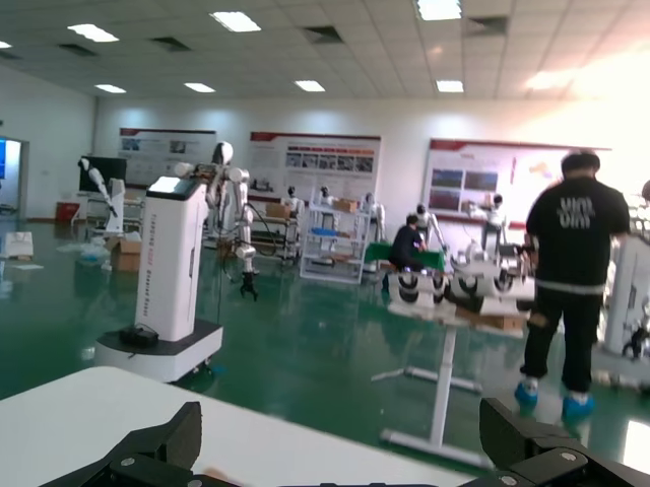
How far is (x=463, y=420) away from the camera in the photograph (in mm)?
2210

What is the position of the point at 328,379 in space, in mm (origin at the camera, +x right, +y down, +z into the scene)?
(12, 896, 2643)

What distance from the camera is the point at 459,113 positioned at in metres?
6.84

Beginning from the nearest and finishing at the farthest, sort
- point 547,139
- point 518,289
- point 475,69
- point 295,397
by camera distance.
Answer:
1. point 518,289
2. point 295,397
3. point 475,69
4. point 547,139

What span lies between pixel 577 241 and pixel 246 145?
6.50 m

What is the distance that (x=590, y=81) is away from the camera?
18.449 feet

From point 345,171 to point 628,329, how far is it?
523.5cm

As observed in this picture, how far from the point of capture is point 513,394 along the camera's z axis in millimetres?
2668

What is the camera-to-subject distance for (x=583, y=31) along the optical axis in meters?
4.44

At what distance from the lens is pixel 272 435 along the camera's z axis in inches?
28.61

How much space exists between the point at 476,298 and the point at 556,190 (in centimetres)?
112.6

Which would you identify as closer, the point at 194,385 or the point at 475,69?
the point at 194,385

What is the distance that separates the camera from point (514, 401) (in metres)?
2.57

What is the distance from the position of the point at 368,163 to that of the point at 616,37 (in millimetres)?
3805

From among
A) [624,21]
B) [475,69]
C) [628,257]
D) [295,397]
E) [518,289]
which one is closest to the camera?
[518,289]

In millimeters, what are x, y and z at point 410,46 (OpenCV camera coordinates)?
(1127, -2672, 5300)

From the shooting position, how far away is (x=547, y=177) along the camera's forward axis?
631.5 centimetres

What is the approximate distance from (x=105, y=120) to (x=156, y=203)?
6.76 meters

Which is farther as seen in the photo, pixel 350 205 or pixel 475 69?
pixel 350 205

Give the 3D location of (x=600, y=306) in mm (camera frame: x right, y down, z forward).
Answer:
(1607, 362, 2309)

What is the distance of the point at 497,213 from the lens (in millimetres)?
6262

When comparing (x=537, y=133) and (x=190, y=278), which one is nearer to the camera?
(x=190, y=278)

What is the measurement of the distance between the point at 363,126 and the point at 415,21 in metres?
2.65
